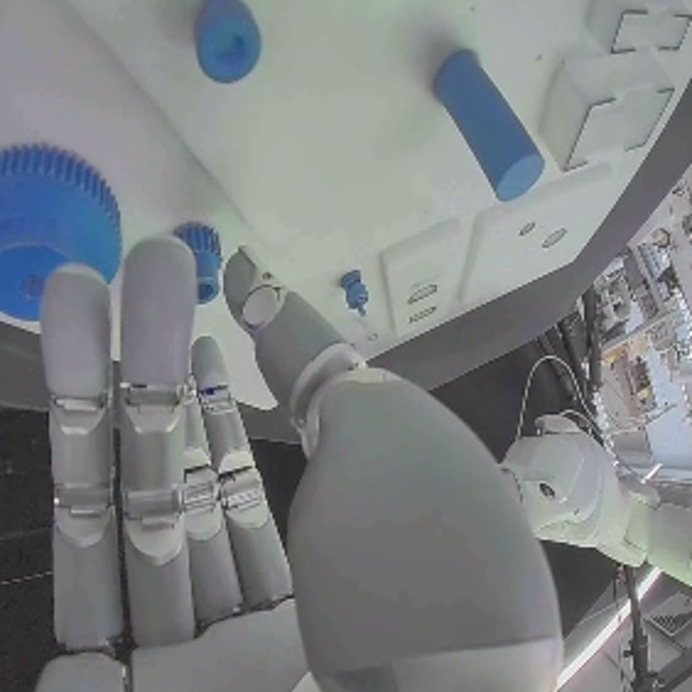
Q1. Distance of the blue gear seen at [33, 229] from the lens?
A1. 65 mm

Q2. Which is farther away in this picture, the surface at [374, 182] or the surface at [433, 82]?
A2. the surface at [374, 182]

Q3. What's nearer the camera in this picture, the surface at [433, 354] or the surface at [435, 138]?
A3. the surface at [435, 138]

